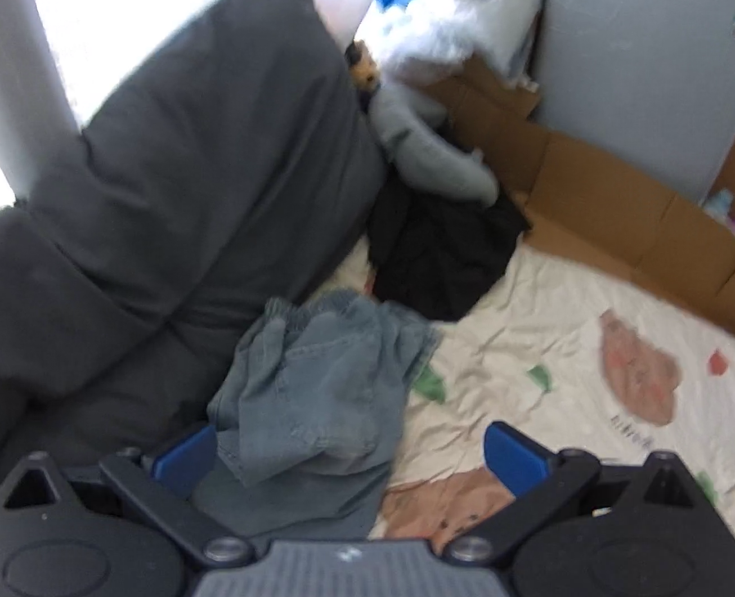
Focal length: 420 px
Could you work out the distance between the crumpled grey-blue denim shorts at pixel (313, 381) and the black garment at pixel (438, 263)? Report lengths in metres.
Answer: That's roughly 0.303 metres.
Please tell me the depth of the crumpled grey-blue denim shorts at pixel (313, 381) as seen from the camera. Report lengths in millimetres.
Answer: Looks like 484 millimetres.
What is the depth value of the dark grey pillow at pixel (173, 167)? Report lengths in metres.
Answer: 0.400 metres or so.
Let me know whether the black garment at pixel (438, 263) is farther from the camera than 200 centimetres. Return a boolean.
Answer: False
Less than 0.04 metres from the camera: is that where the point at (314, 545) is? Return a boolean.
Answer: False
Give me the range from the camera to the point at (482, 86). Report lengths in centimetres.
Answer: 74.8 centimetres.
